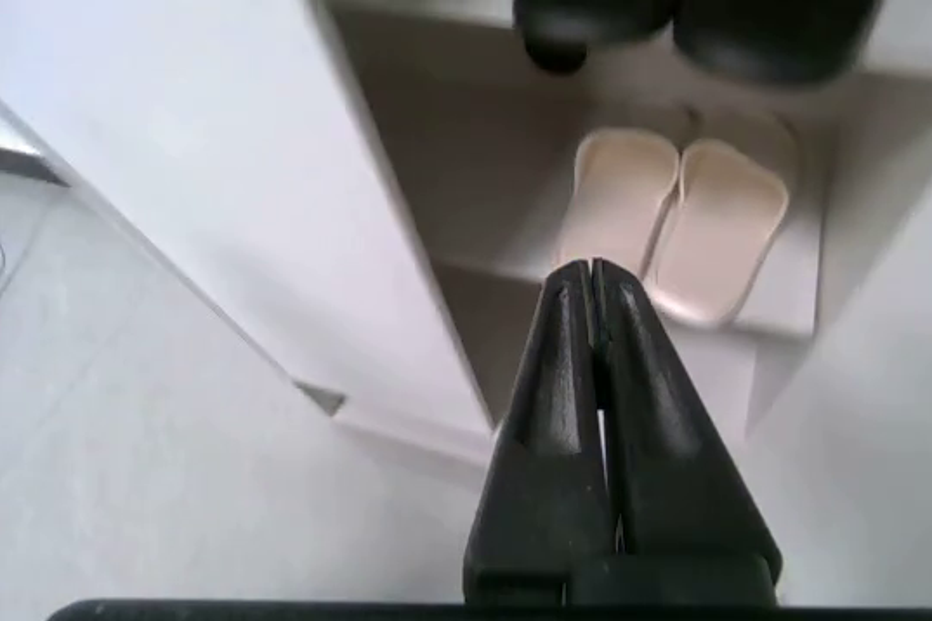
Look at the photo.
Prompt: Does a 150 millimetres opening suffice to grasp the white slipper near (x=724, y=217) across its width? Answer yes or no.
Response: yes

